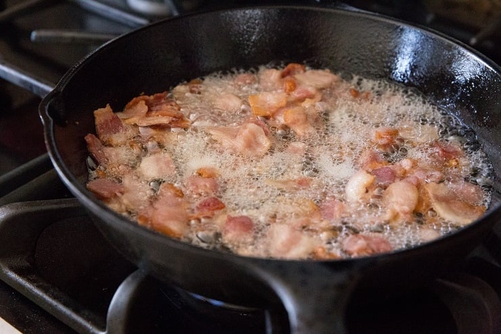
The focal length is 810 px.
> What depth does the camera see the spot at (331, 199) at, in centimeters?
43.0 cm.
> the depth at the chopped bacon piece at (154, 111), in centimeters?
48.5 cm.
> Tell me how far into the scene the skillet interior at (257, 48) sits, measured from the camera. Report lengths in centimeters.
52.9 cm.
